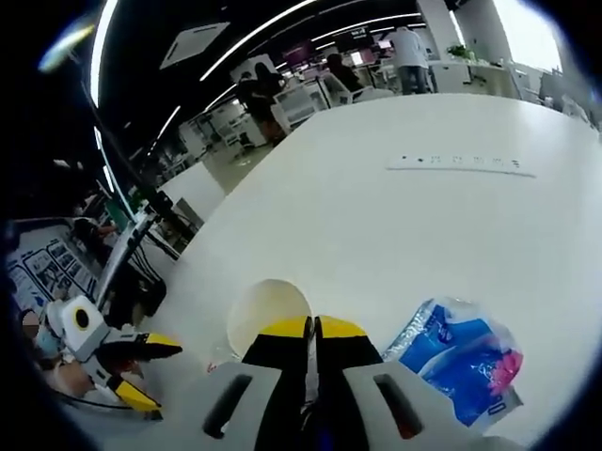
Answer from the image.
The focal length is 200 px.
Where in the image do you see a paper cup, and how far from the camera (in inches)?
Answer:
(265, 308), 5.2 inches
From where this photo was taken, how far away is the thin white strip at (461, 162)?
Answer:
Approximately 9.9 inches
